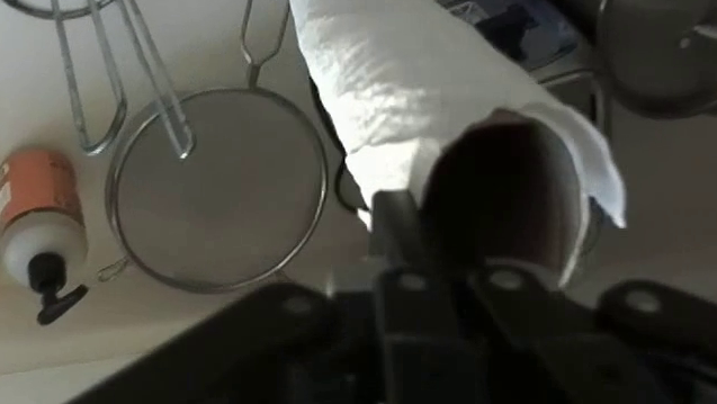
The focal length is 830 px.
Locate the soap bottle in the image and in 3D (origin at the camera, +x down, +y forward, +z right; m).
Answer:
(42,203), at (0.001, 0.630, -0.250)

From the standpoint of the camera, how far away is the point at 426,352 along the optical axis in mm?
104

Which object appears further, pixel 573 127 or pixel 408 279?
pixel 573 127

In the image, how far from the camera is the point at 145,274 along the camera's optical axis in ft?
2.501

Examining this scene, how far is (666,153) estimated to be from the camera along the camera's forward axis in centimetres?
100.4

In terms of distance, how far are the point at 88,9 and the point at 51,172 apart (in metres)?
0.137

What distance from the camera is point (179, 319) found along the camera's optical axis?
788mm

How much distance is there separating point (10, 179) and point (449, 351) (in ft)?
2.041

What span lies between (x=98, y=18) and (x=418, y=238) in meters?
0.550

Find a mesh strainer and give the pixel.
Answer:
(214, 187)

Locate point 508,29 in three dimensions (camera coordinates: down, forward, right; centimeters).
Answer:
(-13.3, 64.3, 11.3)

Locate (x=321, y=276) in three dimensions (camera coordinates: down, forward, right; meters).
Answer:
(0.074, 0.836, -0.039)

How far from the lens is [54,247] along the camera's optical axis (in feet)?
2.018

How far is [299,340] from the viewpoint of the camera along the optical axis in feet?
0.374

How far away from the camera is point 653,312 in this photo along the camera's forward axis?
123 millimetres

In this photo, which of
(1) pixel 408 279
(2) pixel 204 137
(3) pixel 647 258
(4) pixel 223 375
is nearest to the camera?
(4) pixel 223 375

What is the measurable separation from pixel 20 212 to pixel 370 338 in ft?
1.863

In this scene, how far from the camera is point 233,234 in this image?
778 millimetres

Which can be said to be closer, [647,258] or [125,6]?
[125,6]
